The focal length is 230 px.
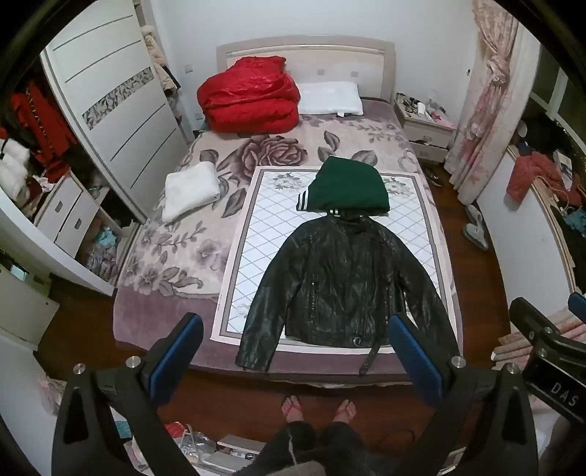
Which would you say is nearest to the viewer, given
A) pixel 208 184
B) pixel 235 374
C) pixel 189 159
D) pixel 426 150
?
pixel 235 374

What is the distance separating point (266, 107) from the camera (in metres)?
1.23

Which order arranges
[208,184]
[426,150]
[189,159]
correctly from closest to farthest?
[208,184]
[189,159]
[426,150]

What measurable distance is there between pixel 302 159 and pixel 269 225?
50.0 centimetres

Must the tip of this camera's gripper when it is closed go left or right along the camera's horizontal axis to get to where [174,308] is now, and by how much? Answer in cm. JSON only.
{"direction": "left", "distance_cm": 49.6}

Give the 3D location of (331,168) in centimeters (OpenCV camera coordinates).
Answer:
(17.7, -38.9, 102.3)

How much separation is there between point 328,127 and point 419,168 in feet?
2.23

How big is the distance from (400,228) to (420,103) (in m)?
1.49

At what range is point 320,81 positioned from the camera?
1.56 meters

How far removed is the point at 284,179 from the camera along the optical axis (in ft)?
3.67

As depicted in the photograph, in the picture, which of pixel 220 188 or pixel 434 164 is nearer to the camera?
pixel 220 188

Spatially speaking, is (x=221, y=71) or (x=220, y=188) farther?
(x=221, y=71)

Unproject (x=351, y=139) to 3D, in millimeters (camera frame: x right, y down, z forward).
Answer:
(369, -724, 1317)

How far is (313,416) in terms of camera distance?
3.214 ft

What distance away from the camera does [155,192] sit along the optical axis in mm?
1797

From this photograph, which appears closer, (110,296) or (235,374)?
(235,374)

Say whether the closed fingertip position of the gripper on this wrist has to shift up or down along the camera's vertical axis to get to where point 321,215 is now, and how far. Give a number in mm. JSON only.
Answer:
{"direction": "up", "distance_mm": 184}

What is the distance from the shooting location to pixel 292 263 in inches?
34.62

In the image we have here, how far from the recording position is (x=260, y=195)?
106.9 cm

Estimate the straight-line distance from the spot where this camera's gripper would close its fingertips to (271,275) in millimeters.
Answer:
724

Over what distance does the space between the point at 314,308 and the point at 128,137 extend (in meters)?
1.93

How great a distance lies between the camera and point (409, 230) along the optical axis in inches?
37.55

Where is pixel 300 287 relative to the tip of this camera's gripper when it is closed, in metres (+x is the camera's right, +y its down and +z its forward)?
(0.022, 0.112, 0.713)

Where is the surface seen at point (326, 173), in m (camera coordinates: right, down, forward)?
(0.148, -0.363, 1.018)

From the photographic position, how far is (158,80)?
4.599 feet

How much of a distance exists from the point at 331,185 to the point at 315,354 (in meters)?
0.70

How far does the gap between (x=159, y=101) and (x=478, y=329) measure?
3320 mm
